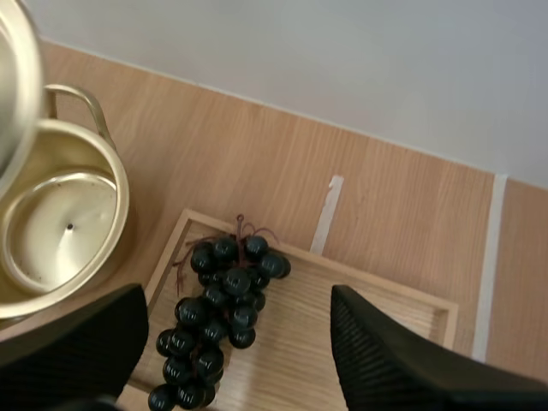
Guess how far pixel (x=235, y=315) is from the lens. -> 24.7 cm
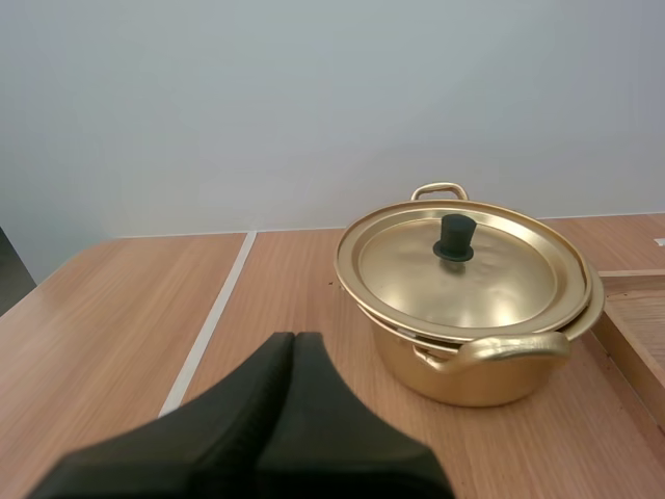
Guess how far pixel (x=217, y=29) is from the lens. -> 39.2 cm
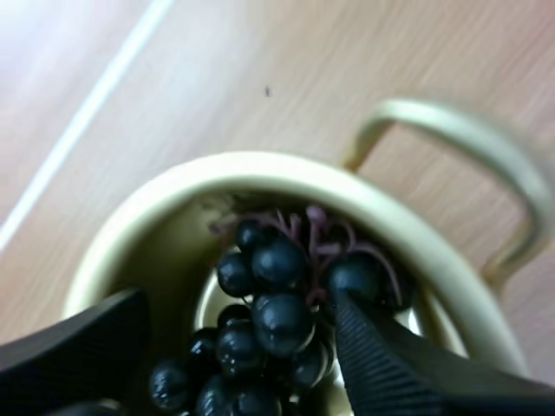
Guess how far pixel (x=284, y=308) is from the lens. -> 11.2 cm
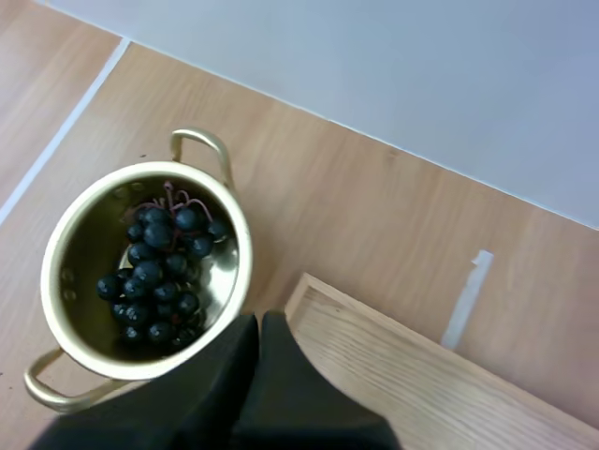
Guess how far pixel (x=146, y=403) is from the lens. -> 5.5 cm
